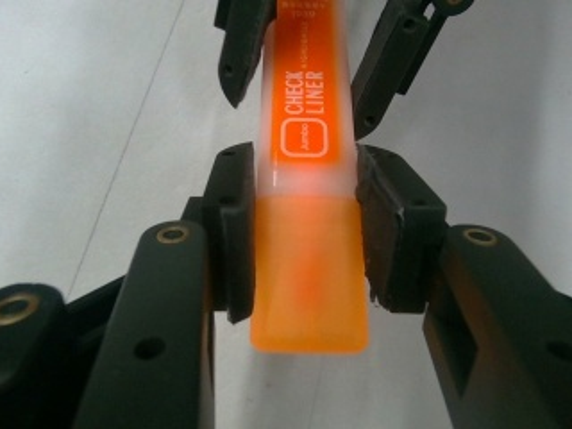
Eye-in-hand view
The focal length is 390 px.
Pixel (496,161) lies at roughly 15 centimeters from the camera.
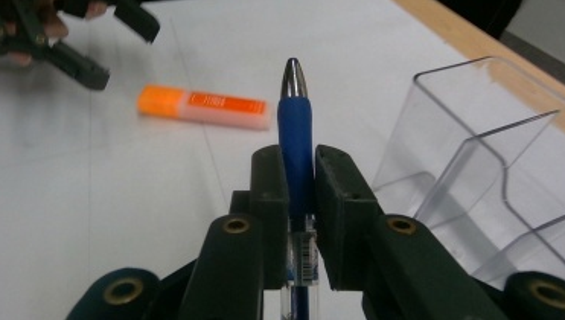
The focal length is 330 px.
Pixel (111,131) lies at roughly 27 centimeters from the camera.
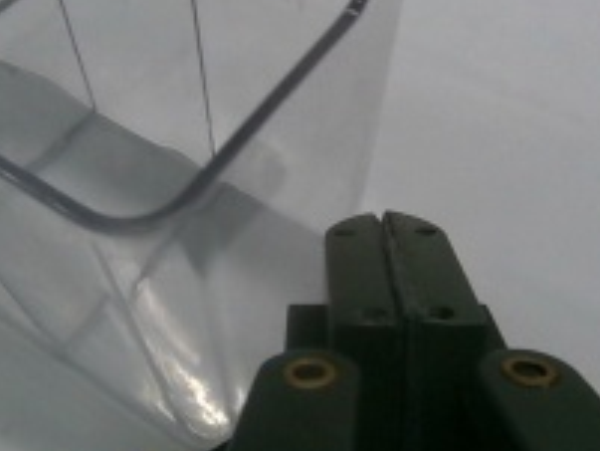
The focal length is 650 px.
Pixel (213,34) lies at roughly 21 centimeters from the camera.
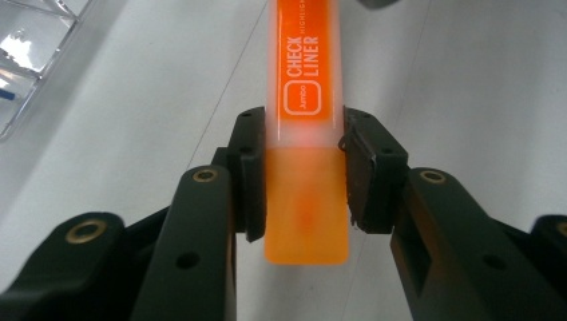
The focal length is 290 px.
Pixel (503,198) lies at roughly 14 centimeters from the camera.
